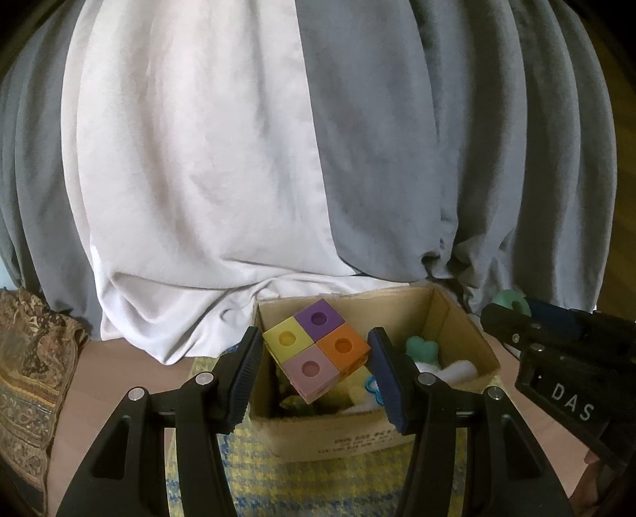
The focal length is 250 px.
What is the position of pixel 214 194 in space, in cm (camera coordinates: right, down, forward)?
(-14.2, -10.7, 31.4)

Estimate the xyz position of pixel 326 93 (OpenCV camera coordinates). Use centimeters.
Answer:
(1.6, -25.8, 29.0)

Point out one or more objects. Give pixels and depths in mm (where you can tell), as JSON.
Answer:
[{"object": "open cardboard box", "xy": [457, 318], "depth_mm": 254}, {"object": "teal bone-shaped toy", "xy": [421, 348], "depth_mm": 302}, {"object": "light blue ring", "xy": [373, 385]}, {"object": "patterned cushion", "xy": [28, 378]}]

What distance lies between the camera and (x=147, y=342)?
1.020 ft

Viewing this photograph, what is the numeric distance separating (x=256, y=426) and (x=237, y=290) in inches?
12.12

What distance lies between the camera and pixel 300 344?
0.379 feet

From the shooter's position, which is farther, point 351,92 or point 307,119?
point 307,119

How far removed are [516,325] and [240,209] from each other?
0.331 m

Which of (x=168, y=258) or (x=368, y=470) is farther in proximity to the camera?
(x=168, y=258)

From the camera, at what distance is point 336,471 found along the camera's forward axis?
0.730 feet

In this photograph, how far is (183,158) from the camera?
28.6 cm

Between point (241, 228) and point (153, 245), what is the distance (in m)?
0.132

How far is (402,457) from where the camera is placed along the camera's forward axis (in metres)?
0.230

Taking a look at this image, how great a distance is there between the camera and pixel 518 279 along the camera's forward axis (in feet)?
1.305

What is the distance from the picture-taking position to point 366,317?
0.304 m

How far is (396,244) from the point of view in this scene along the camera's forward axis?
1.295ft

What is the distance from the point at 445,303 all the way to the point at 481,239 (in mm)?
143

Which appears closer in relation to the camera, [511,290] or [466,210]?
[511,290]
